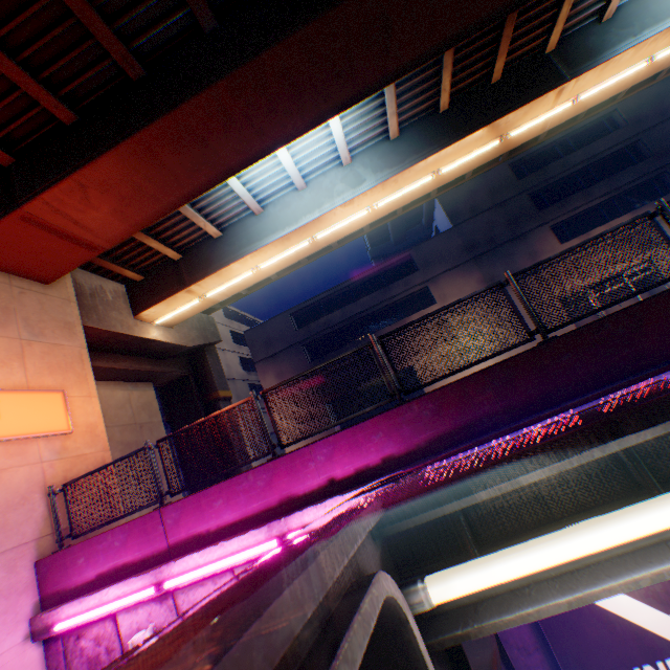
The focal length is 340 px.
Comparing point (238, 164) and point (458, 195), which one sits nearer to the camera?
point (238, 164)

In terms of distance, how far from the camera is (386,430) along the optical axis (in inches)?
209

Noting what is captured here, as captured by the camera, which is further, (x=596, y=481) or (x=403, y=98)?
(x=403, y=98)

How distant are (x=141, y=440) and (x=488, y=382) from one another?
13.9 m

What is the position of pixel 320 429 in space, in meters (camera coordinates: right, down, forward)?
(-0.26, 1.74, 6.16)

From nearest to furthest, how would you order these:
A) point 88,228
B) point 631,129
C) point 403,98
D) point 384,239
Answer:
1. point 88,228
2. point 403,98
3. point 631,129
4. point 384,239

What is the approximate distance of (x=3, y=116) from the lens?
690cm

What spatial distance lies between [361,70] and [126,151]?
5.24m

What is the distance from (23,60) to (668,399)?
10.1 meters

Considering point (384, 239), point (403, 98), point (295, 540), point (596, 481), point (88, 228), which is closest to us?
point (295, 540)

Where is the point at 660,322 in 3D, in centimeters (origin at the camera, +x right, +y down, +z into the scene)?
(454, -17, 468)

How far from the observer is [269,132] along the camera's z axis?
25.4 ft

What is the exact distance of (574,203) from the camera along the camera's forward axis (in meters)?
24.7

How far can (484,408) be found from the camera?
5031 mm

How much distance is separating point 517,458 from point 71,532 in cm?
918

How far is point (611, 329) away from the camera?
4805 mm

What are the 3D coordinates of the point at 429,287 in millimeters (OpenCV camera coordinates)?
(7402, -3721, 26172)

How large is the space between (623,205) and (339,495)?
102 ft

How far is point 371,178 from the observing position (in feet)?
36.9

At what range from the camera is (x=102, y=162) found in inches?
270

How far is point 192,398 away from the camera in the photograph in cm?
1642

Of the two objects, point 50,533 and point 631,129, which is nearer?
point 50,533

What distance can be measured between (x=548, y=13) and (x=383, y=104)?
200 inches
